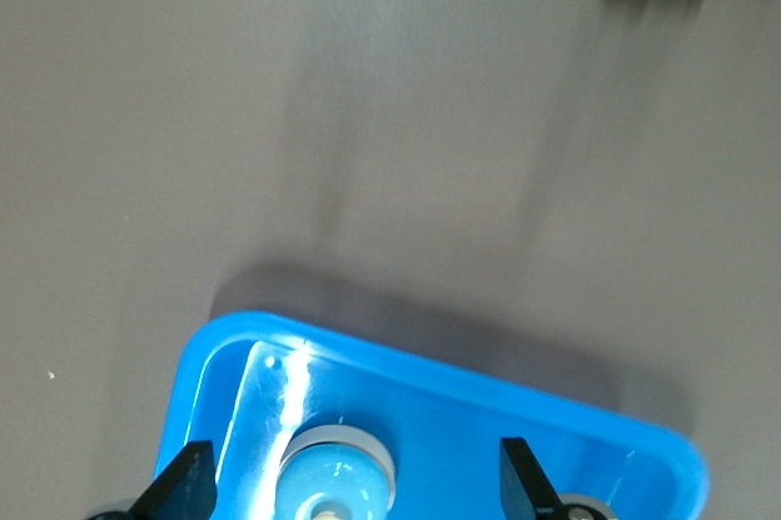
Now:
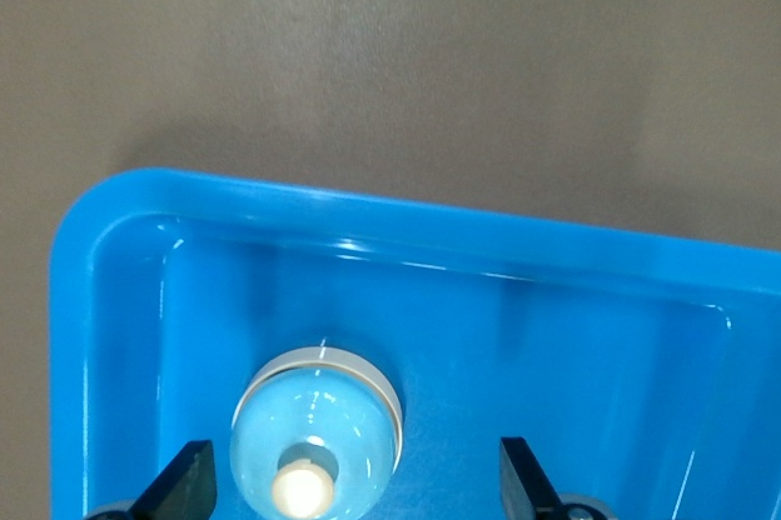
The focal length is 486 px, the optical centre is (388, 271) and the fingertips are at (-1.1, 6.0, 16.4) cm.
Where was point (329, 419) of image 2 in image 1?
[346, 483]
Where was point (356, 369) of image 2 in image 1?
[366, 445]
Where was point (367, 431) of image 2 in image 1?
[371, 491]
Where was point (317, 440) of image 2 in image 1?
[338, 498]
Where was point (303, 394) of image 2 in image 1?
[330, 463]
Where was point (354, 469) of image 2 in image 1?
[361, 518]
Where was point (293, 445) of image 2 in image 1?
[322, 501]
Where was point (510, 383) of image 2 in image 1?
[472, 463]
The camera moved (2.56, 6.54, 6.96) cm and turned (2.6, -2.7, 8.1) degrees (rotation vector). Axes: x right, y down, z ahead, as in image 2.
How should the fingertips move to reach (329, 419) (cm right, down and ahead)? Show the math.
Same point in image 1: (346, 483)
Lens distortion: small
With the camera's turn undone = (346, 483) rotated by (-2.6, 2.7, -8.1) degrees = (401, 512)
Shift in y = 512 - 419 = 93 px
Pixels from centre = 512 - 271 = 241 px
Depth = (focal length * move down - pixels from centre * move ahead) / shift = (486 * 6.54 - 241 * 6.96) / 93 = (3178.44 - 1677.36) / 93 = 1501.08 / 93 = 16.1 cm
Right of the camera = (x - centre x) * depth / focal length = (329 - 388) * 16.1 / 486 = -2.0 cm
Down from the camera = (y - centre y) * depth / focal length = (419 - 271) * 16.1 / 486 = 4.9 cm
Offset = (right, down, depth) - fingertips = (-2.0, 4.9, 16.1) - (-1.1, 6.0, 16.4) = (-0.9, -1.1, -0.3) cm
Between the fingers? maybe
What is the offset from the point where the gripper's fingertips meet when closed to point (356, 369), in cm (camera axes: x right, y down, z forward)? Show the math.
Same point in image 1: (366, 445)
Lens distortion: small
With the camera's turn undone = (366, 445) rotated by (-2.6, 2.7, -8.1) degrees = (415, 470)
Shift in y = 470 - 369 = 101 px
Pixels from centre = 470 - 271 = 199 px
Depth = (focal length * move down - pixels from centre * move ahead) / shift = (486 * 6.54 - 199 * 6.96) / 101 = (3178.44 - 1385.04) / 101 = 1793.4 / 101 = 17.8 cm
Right of the camera = (x - centre x) * depth / focal length = (356 - 388) * 17.8 / 486 = -1.2 cm
Down from the camera = (y - centre y) * depth / focal length = (369 - 271) * 17.8 / 486 = 3.6 cm
Offset = (right, down, depth) - fingertips = (-1.2, 3.6, 17.8) - (-1.1, 6.0, 16.4) = (-0.1, -2.4, 1.4) cm
Between the fingers? no
